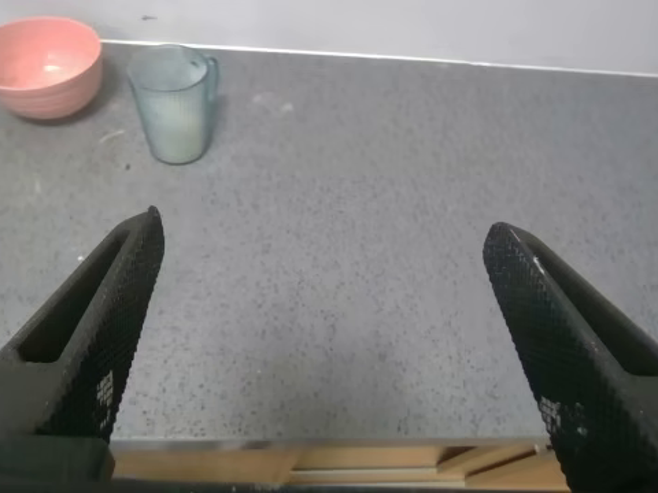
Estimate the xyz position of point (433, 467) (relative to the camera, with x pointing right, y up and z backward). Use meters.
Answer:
(0.093, -0.199, -0.406)

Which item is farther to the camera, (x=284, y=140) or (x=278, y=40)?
(x=278, y=40)

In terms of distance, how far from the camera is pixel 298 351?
1.335 feet

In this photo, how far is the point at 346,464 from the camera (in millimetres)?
382

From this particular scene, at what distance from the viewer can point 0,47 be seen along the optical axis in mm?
499

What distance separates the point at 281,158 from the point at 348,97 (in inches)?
6.24

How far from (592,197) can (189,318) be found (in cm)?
50.9

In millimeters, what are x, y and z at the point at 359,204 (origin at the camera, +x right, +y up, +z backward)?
(34, 48, -521)

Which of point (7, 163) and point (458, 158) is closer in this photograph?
point (7, 163)

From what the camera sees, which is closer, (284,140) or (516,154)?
(284,140)

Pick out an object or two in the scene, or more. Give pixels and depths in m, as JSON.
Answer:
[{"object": "bowl", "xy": [34, 66], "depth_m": 0.529}]

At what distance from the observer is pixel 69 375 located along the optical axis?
0.068 metres

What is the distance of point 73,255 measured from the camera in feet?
1.391

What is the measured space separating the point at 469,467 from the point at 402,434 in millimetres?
80

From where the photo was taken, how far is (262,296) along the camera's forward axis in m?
0.433

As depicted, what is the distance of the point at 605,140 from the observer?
0.661 meters

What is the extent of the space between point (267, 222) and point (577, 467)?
0.423m

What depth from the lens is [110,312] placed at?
83mm
